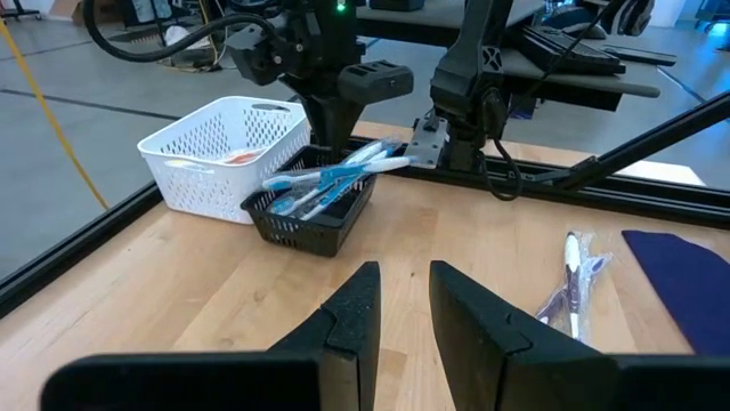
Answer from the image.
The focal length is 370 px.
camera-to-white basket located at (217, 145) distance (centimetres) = 54
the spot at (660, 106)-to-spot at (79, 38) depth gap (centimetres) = 168
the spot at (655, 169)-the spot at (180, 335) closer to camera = spot at (180, 335)
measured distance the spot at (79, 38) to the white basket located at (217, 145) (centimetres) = 603
